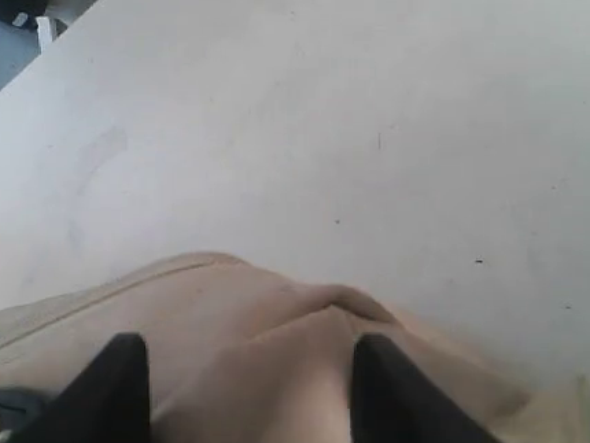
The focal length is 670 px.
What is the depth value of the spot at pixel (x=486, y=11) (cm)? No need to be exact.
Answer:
Approximately 33 cm.
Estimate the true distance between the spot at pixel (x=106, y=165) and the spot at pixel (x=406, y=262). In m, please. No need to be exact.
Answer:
Approximately 0.26 m.
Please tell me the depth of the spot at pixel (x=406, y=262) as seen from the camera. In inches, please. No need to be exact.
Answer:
Approximately 13 in.
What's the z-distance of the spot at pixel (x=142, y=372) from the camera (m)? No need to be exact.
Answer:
Approximately 0.11 m.
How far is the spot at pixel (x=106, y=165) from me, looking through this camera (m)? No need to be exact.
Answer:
Approximately 0.48 m.
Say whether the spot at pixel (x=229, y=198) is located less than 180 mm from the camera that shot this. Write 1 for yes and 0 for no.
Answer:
0
